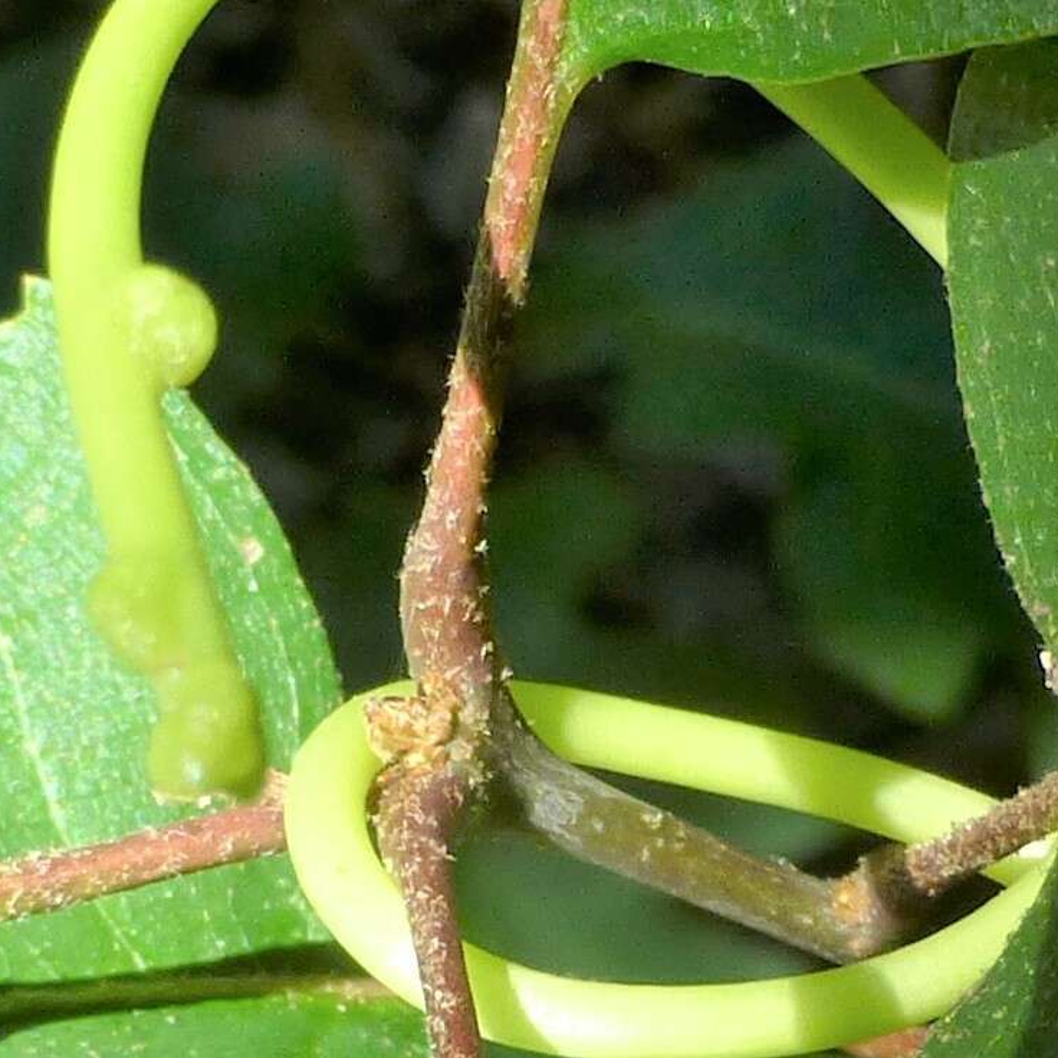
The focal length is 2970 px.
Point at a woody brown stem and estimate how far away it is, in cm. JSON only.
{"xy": [695, 860], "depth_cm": 6.9}
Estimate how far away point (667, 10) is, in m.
0.069
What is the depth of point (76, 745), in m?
0.079
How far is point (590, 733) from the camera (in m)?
0.070
